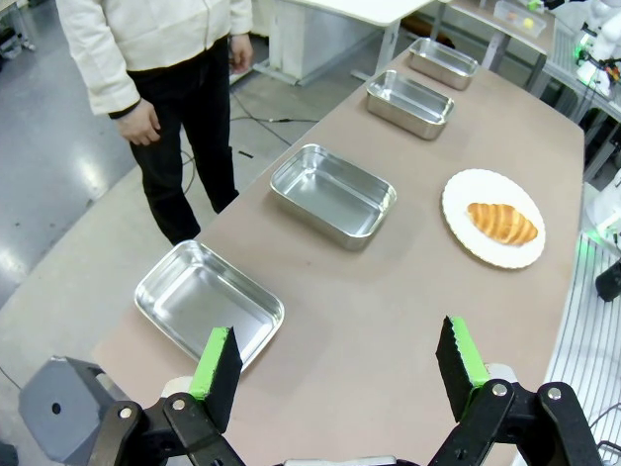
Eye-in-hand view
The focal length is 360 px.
In this photo, of pixel <23, 234> and the croissant at <500, 223>, the one closer to the camera is the croissant at <500, 223>.
The estimated depth of pixel <446, 142> from the camera is 72.9cm.
Of pixel <265, 383> and pixel <373, 171>, the one nearer the lens is pixel <265, 383>.
The nearer to the camera, of pixel <321, 446> and pixel <494, 196>, is pixel <321, 446>.
The camera sees pixel <84, 167> at a depth of 177.6cm.
The direct distance between pixel <373, 171> and the croissant at <500, 223> works out to 25.4cm.
